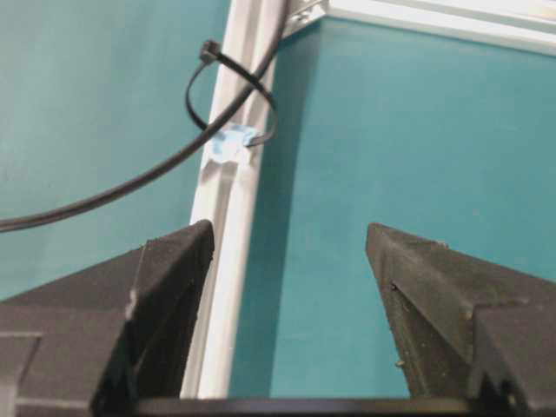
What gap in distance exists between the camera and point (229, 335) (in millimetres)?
250

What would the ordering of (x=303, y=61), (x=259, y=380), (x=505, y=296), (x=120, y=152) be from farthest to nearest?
(x=303, y=61) > (x=120, y=152) > (x=259, y=380) > (x=505, y=296)

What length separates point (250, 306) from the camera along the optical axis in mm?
285

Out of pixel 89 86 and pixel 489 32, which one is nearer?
pixel 89 86

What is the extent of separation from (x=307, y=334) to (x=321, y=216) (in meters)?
0.06

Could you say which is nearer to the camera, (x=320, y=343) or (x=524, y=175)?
(x=320, y=343)

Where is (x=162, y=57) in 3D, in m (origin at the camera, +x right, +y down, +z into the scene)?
(-0.066, -0.093, 0.330)

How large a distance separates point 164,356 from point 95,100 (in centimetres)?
23.3

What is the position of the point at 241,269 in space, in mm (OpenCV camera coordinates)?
(-15, 25, 265)

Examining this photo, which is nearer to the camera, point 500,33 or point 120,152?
point 120,152

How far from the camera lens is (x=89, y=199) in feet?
0.96

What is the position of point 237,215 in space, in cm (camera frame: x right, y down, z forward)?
(-1.8, 0.0, 27.5)

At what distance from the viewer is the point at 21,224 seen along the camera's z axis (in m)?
0.28

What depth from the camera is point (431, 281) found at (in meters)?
0.11

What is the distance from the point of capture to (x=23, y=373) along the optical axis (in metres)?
0.08

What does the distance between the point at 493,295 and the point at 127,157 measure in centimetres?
24.3

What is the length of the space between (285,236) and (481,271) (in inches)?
7.58

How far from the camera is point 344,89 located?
1.100 feet

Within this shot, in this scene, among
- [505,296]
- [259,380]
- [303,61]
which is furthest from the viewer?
[303,61]

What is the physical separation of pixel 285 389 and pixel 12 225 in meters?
0.15

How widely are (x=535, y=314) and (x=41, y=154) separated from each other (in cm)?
27.2

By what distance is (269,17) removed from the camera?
31.5 centimetres

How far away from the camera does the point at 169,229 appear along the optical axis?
29.3cm
